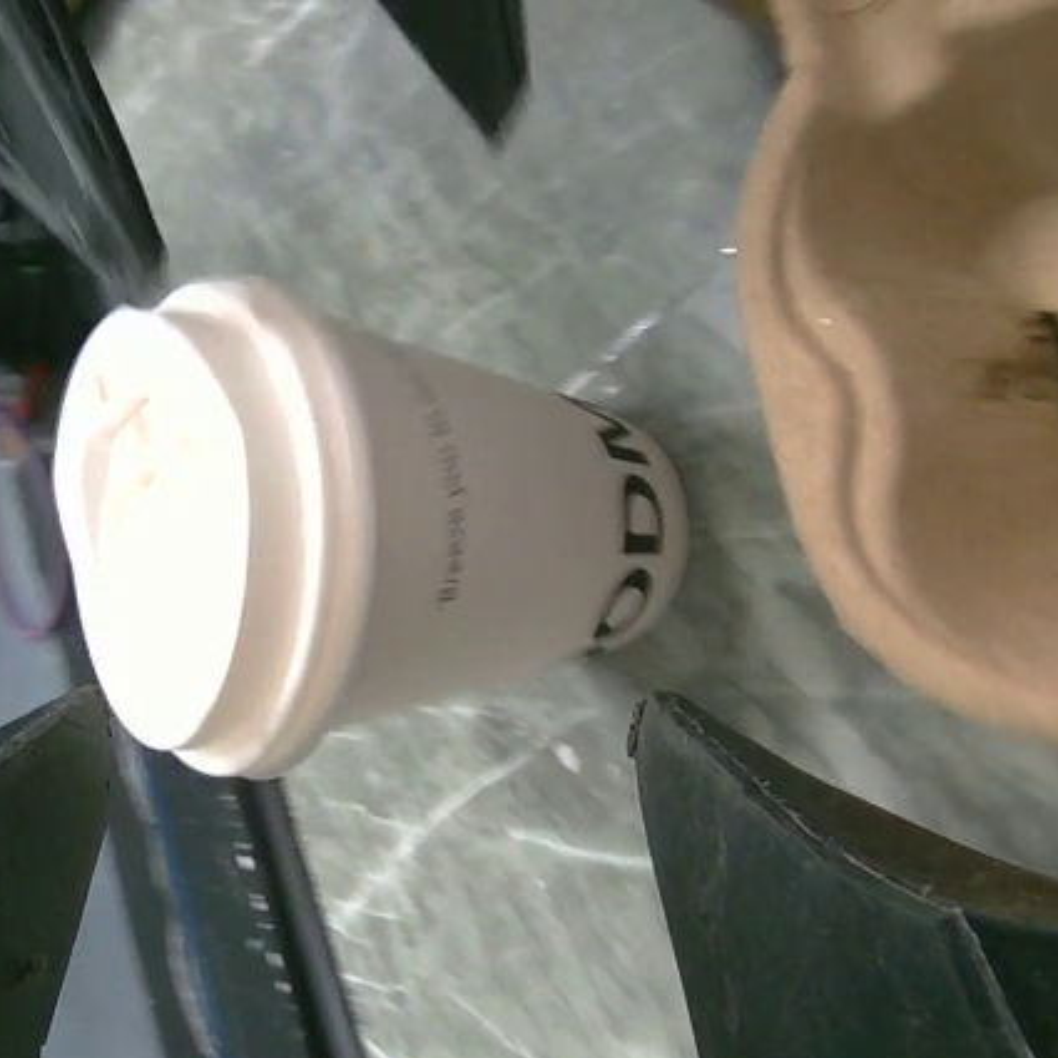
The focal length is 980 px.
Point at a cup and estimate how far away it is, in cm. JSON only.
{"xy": [329, 524], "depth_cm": 14.8}
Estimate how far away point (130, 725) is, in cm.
17.8
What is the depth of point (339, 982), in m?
0.346
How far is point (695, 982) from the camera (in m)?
0.119
